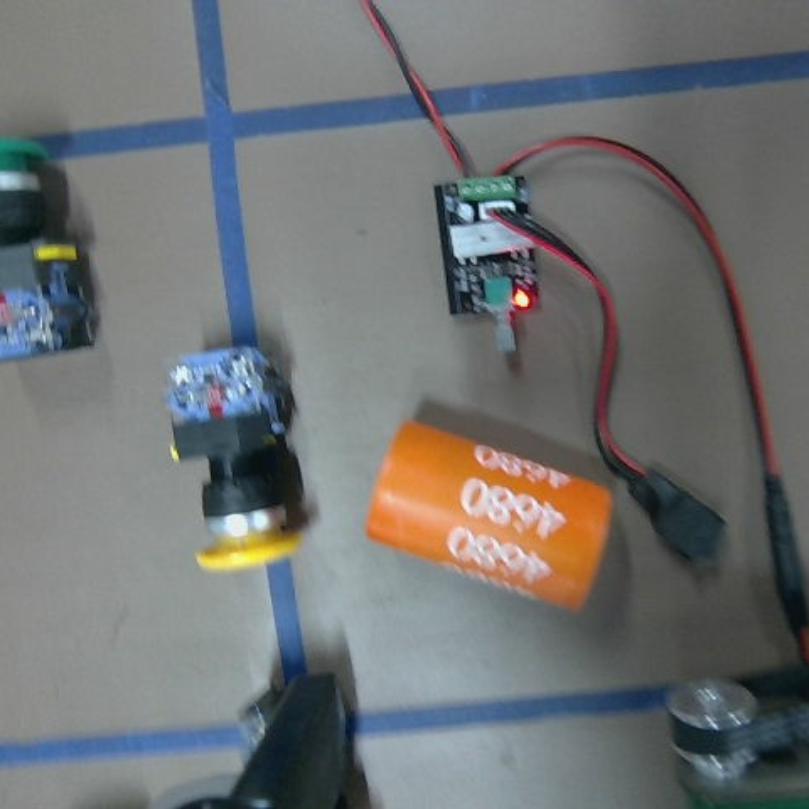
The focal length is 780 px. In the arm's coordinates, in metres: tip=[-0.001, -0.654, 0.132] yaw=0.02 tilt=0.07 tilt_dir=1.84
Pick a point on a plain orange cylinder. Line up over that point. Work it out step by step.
Plain orange cylinder: at (516, 523)
Spot straight below the gripper: (553, 561)
Error right in the image ≈ -0.013 m
Error up in the image ≈ 0.013 m
Image right, in the arm's axes = (cos(yaw), sin(yaw)) = (cos(0.02), sin(0.02)) = (1.000, 0.020)
Image up, in the arm's axes = (-sin(yaw), cos(yaw)) = (-0.020, 1.000)
Move = error right × image right + error up × image up = -0.013 × (1.000, 0.020) + 0.013 × (-0.020, 1.000) = (-0.013, 0.013) m
New position = tip + move = (-0.001, -0.654) + (-0.013, 0.013) = (-0.014, -0.641) m
Distance to move = √((-0.013)² + 0.013²) = 0.018 m
Lined up before moving (within 0.02 m)? 0.018 < 0.02, so yes
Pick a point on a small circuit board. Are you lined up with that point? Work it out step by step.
Small circuit board: at (482, 251)
Spot straight below the gripper: (553, 561)
Error right in the image ≈ -0.024 m
Error up in the image ≈ 0.110 m
Image right, in the arm's axes = (cos(yaw), sin(yaw)) = (cos(0.02), sin(0.02)) = (1.000, 0.020)
Image up, in the arm's axes = (-sin(yaw), cos(yaw)) = (-0.020, 1.000)
Move = error right × image right + error up × image up = -0.024 × (1.000, 0.020) + 0.110 × (-0.020, 1.000) = (-0.026, 0.110) m
New position = tip + move = (-0.001, -0.654) + (-0.026, 0.110) = (-0.027, -0.544) m
Distance to move = √((-0.026)² + 0.110²) = 0.113 m
Lined up (within 0.02 m)? 0.113 ≥ 0.02, so no
